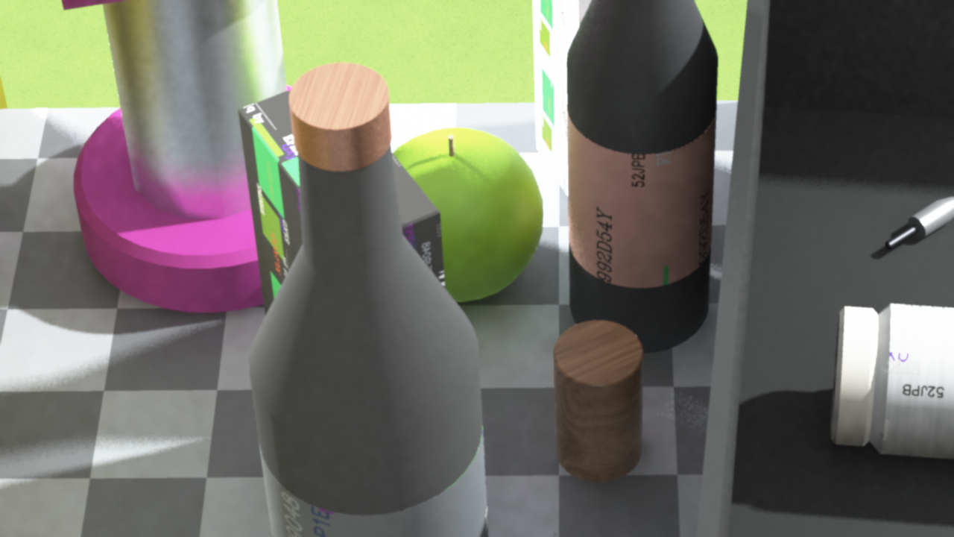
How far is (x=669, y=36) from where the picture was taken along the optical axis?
1017mm

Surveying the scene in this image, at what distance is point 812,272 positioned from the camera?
3.779 feet

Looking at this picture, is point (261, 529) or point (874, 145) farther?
point (874, 145)

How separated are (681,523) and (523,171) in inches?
6.57

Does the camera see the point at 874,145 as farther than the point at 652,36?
Yes

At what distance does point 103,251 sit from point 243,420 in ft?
0.338

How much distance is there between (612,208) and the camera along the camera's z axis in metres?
1.069

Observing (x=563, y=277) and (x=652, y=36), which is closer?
(x=652, y=36)

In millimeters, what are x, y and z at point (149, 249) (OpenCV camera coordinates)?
(-139, -8, 1131)

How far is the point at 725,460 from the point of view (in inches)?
34.54

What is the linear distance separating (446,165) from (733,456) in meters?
0.175

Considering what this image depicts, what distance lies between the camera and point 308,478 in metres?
0.871

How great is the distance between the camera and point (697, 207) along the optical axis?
107.8 cm

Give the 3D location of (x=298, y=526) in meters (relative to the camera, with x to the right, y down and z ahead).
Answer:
(-0.060, 0.087, 0.894)

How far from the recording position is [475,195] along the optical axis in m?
1.104

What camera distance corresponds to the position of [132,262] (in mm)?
1137

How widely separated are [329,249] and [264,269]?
0.200m
